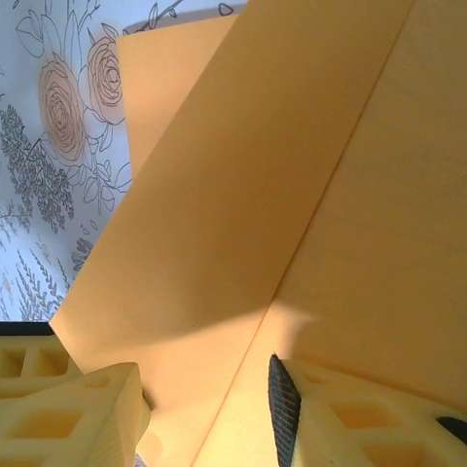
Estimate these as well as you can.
**Are the gripper fingertips closer than 5.6 centimeters to the paper at pixel [171, 294]? Write 1 for yes and 0 for no.**
1

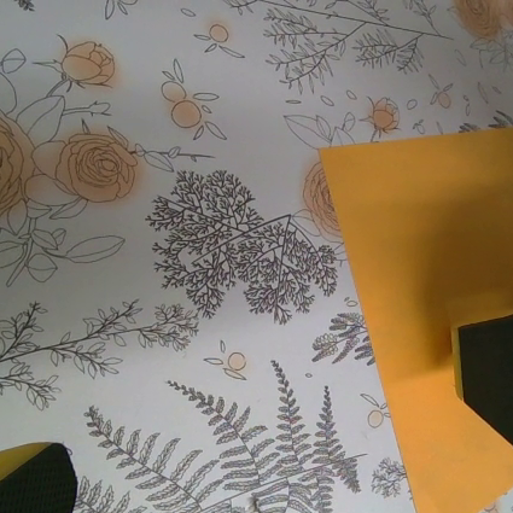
**Are the gripper fingertips closer than 8.5 centimeters to the orange paper sheet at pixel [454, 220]? Write 1 for yes and 0 for no.**
0

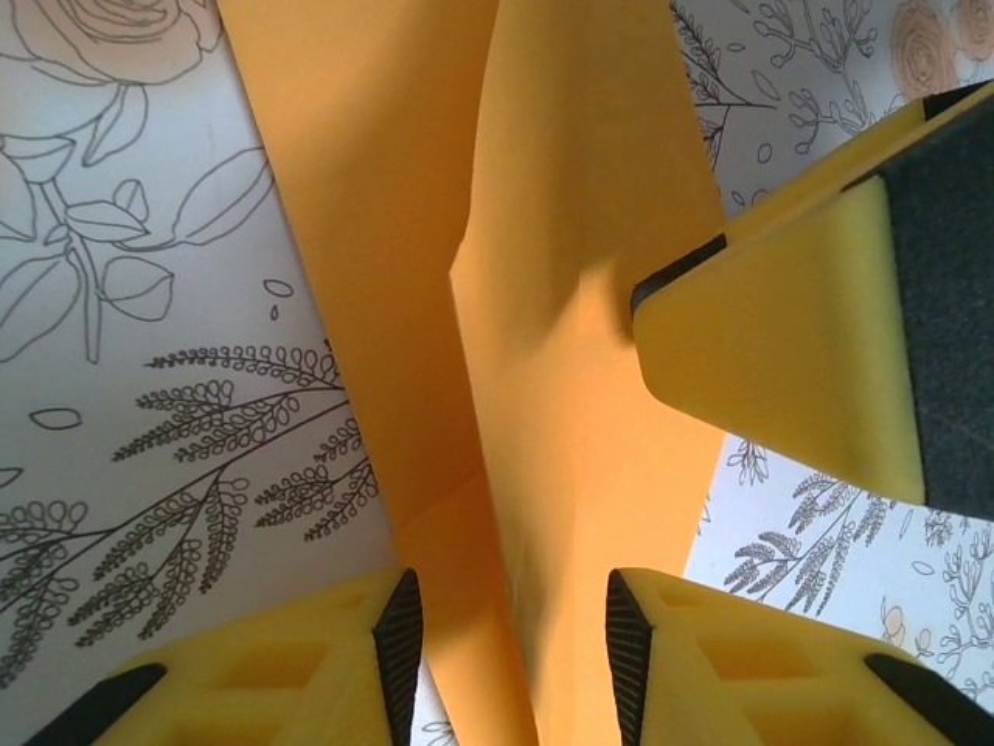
**Are the gripper fingertips closer than 30 centimeters to the large orange rose at pixel [920, 39]? Write 1 for yes and 0 for no.**
1

